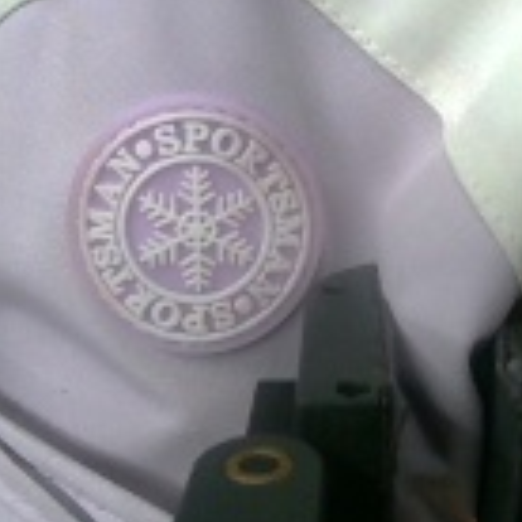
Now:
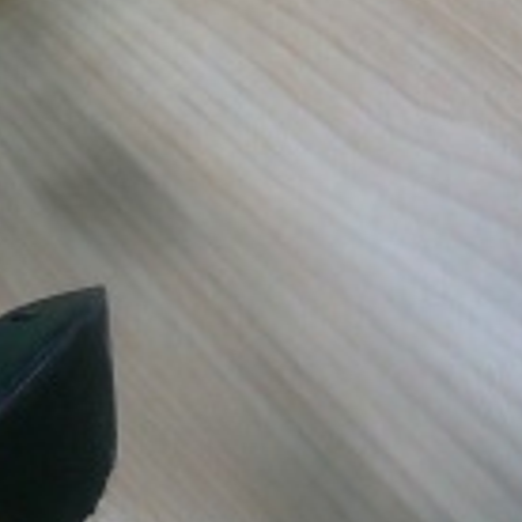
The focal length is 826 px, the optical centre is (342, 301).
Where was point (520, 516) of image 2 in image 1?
out of view
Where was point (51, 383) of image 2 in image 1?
on the gripper
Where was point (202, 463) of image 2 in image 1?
out of view
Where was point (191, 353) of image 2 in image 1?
out of view
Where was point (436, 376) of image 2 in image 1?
out of view
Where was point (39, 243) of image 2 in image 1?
out of view
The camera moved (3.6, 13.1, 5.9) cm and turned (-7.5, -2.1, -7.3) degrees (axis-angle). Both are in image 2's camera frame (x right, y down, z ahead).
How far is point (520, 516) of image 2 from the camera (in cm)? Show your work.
Same point in image 1: out of view, so can't triangulate
Estimated depth ≈ 14.2 cm
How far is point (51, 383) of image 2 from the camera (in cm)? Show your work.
Same point in image 1: it moves with the camera, so can't triangulate
Estimated depth ≈ 7.9 cm
